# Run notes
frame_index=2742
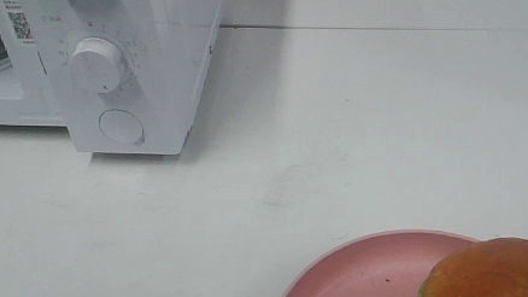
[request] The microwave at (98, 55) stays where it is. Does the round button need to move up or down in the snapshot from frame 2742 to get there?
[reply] up
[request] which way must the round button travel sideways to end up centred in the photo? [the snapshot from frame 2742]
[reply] right
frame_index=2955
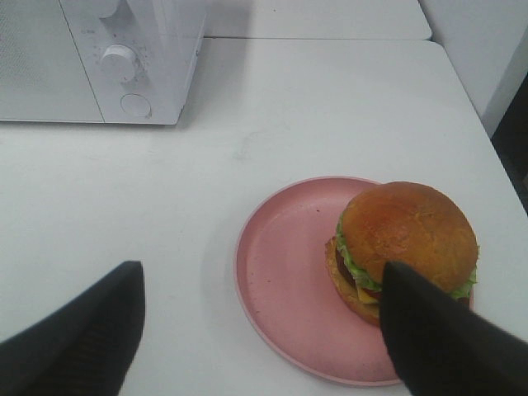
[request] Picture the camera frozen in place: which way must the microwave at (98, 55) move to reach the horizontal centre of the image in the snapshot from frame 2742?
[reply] right
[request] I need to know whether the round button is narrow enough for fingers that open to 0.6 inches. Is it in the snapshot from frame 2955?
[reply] no
